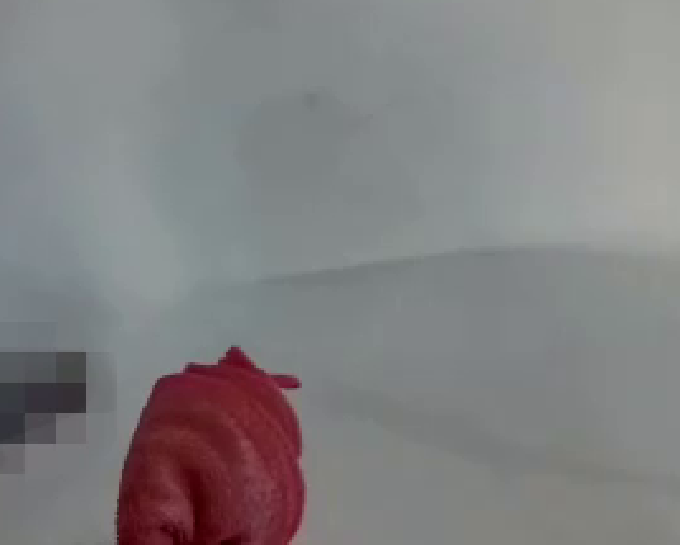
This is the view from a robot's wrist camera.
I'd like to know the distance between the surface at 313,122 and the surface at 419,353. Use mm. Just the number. 299
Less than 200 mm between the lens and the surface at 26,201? no
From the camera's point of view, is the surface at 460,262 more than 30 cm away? yes
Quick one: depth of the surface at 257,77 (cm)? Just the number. 45.4
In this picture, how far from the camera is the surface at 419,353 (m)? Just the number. 0.309
